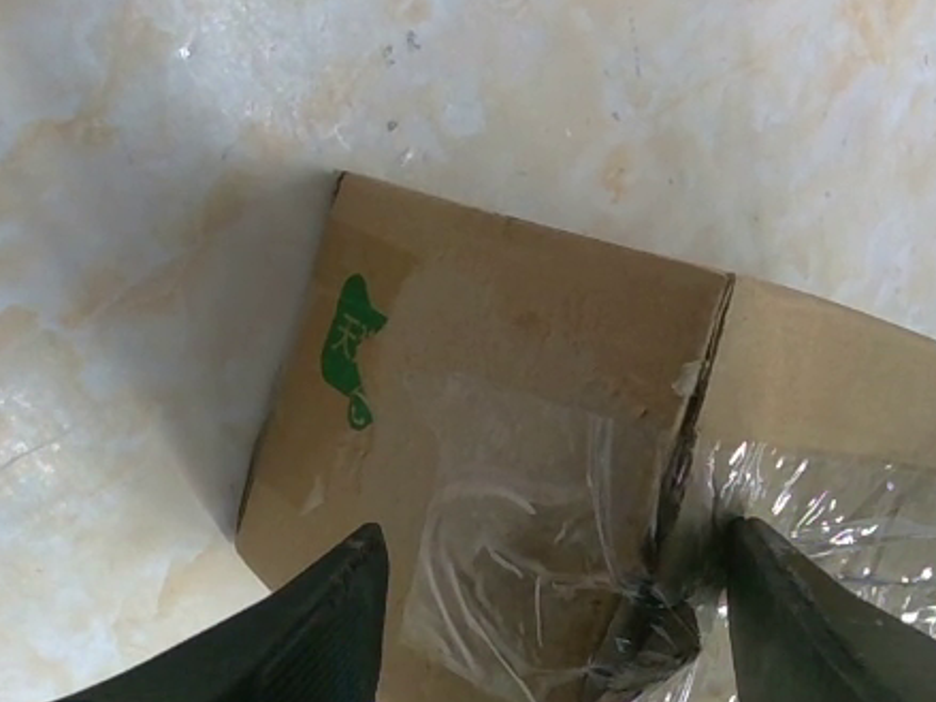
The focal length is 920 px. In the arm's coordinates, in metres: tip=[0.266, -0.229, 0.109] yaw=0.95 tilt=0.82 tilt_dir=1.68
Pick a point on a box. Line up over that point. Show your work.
Box: pixel (555, 395)
Where the gripper would land: (560, 542)
Offset right in the picture ≈ 0.004 m
Offset up in the picture ≈ 0.022 m
Picture right, in the arm's axes = (cos(yaw), sin(yaw)) = (cos(0.95), sin(0.95)) = (0.582, 0.813)
Picture up, in the arm's axes = (-sin(yaw), cos(yaw)) = (-0.813, 0.582)
Move = offset right · picture right + offset up · picture up = 0.004 · (0.582, 0.813) + 0.022 · (-0.813, 0.582) = (-0.016, 0.016) m
Goal = tip + move = (0.266, -0.229) + (-0.016, 0.016) = (0.250, -0.213) m
Length of the move = √((-0.016)² + 0.016²) = 0.023 m
Lined up already (within 0.02 m)? 0.023 ≥ 0.02, so no
